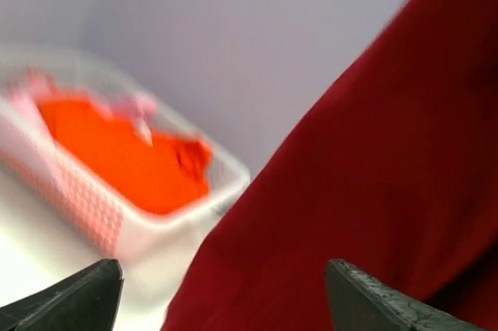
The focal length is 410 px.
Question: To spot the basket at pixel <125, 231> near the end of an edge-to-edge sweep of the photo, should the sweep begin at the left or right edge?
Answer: right

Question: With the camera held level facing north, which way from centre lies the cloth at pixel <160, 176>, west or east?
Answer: west

